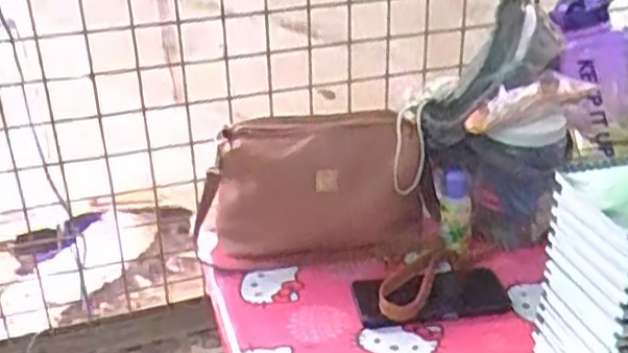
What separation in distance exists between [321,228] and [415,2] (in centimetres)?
35.5

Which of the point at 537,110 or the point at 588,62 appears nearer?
the point at 537,110

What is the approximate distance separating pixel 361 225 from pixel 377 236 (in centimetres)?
2.7

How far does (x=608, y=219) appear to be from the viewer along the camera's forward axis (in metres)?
0.540

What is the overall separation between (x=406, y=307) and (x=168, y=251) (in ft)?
5.305

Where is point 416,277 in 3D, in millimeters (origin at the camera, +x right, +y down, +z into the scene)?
(118, 115, 894)

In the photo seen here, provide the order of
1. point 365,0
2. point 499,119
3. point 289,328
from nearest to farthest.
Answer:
point 289,328 < point 499,119 < point 365,0

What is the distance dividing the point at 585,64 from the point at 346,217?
0.386m

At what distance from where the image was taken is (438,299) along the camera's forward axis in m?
0.857

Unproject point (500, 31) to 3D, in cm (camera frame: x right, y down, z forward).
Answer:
(24.7, -19.2, 104.2)

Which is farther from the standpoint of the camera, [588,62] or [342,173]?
[588,62]

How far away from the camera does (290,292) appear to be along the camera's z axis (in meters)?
0.897

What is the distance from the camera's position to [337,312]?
0.859 metres

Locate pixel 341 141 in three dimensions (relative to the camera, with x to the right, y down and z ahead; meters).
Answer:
(0.033, -0.042, 0.938)

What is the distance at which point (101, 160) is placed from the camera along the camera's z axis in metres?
1.011

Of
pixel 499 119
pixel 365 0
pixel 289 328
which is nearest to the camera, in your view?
pixel 289 328

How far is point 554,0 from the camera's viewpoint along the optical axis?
1118mm

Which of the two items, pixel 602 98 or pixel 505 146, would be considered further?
pixel 602 98

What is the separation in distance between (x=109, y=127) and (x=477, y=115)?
0.444 metres

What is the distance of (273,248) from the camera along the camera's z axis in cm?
94.7

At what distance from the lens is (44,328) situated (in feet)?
3.542

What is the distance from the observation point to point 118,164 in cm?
103.6

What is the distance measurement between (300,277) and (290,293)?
3.5 centimetres
